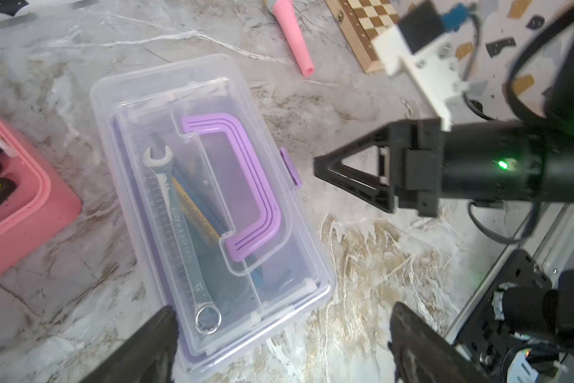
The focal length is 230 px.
| the pink toolbox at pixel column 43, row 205 left-right relation to gripper | left |
| the pink toolbox distance to camera | 220 mm |
